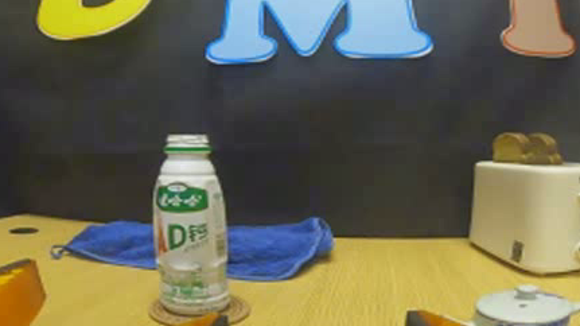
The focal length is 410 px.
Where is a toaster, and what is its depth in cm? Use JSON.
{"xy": [541, 222], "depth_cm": 43.8}
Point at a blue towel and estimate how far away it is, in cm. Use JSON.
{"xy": [272, 249], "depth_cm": 55.5}
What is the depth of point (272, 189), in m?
0.691
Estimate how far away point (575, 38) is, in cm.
55.9
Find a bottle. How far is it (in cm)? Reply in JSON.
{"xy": [189, 216], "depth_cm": 33.1}
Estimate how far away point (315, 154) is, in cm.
67.1
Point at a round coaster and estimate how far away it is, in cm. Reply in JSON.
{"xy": [237, 306], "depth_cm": 39.9}
